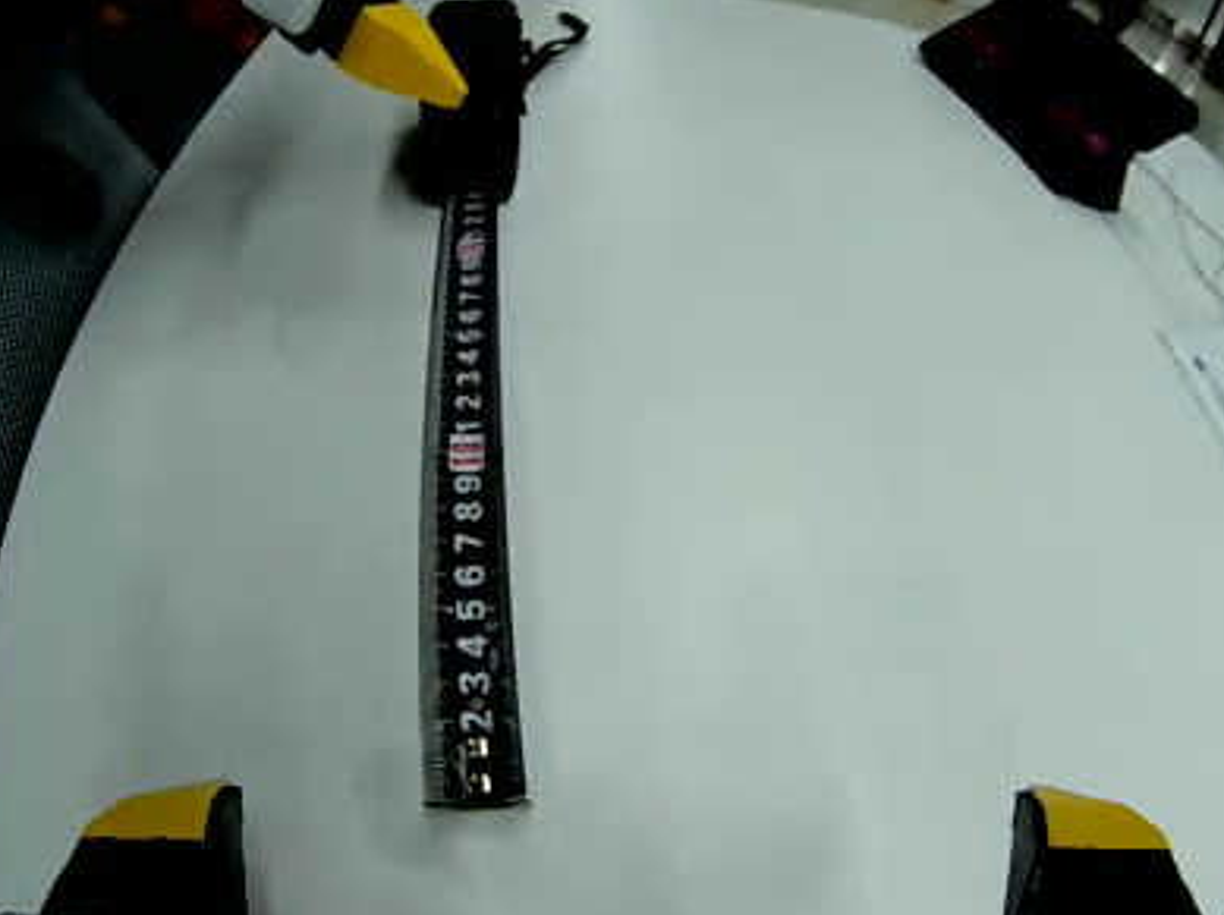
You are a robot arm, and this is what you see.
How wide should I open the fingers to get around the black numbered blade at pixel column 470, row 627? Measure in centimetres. about 2.4cm
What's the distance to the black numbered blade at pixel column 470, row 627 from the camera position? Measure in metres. about 0.167m
